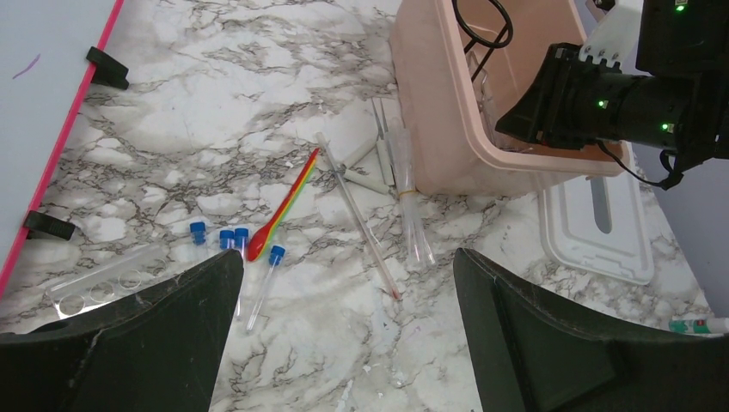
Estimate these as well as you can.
(1) Would you say the whiteboard @ (52, 29) is left or right of the gripper?
A: left
B: right
Solution: A
(2) How far is it, along the gripper's heading, from the fingertips to the whiteboard @ (52, 29)?
A: 21.9 centimetres
B: 40.6 centimetres
Solution: A
